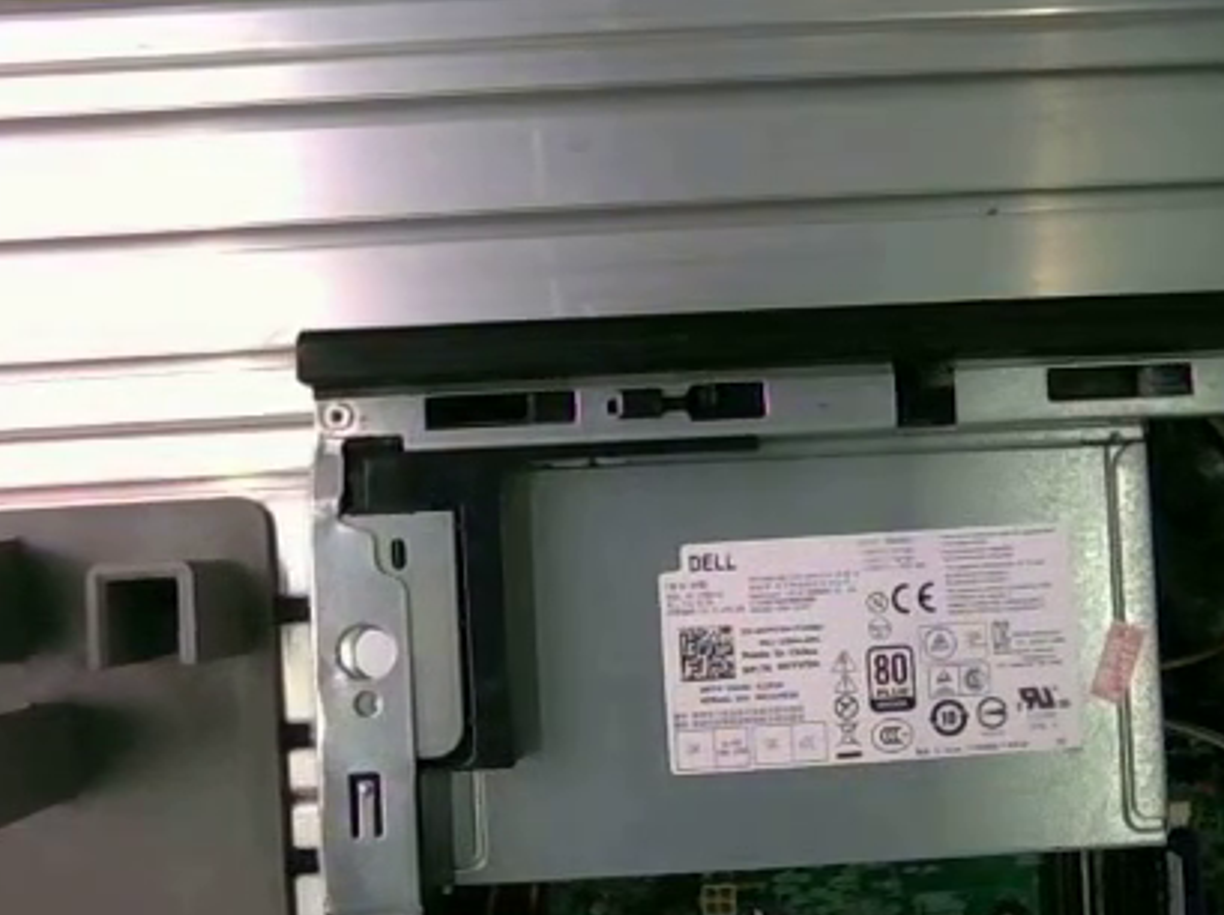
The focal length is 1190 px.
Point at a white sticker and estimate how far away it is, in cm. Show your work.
Location: (890, 647)
Endpoints: (666, 661), (1075, 638)
Apparent span = √((1075 − 666)² + (661 − 638)²) = 410 px
True span ≈ 7.6 cm
Depth = focal length × true span / apparent span = 1190 × 7.6 / 410 = 22.1 cm
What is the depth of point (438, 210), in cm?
38.1
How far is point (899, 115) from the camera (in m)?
0.384
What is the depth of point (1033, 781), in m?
0.220
